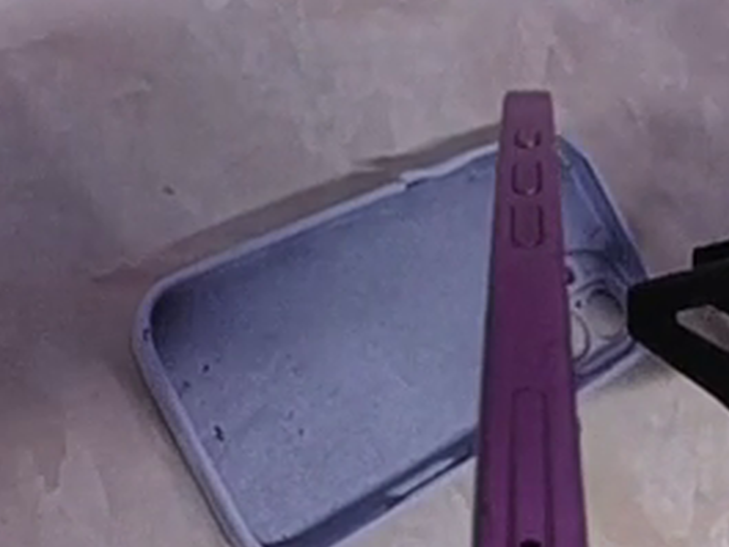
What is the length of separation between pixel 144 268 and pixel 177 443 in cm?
4.3

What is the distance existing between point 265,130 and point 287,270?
39 millimetres

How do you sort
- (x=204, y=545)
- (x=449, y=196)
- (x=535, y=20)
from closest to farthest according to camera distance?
(x=204, y=545), (x=449, y=196), (x=535, y=20)

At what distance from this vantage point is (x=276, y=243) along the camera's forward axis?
0.252 metres

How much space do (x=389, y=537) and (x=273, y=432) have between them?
0.131ft

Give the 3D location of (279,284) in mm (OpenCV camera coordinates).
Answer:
(-22, 3, 249)

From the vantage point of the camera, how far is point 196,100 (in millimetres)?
254

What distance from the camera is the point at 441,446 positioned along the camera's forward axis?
25.3 cm

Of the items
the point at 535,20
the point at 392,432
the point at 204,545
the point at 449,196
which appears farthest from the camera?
the point at 535,20

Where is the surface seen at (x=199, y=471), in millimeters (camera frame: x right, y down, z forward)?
(-39, 46, 223)

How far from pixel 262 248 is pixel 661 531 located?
0.145 metres

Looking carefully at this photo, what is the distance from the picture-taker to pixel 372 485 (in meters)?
0.242

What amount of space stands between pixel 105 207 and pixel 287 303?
52 mm

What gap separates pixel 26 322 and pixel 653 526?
18.6 cm

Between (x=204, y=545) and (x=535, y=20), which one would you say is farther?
(x=535, y=20)

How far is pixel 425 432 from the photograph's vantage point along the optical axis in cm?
25.3

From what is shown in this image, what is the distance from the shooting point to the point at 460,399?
0.261 metres

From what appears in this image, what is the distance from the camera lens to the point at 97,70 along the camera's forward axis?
24.4cm

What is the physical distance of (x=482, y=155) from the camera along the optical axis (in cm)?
28.8

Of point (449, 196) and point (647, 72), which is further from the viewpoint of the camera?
point (647, 72)

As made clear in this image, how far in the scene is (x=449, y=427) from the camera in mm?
256

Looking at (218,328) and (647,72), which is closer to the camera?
(218,328)

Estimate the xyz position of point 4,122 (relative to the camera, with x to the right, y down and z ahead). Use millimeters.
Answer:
(-90, -37, 229)
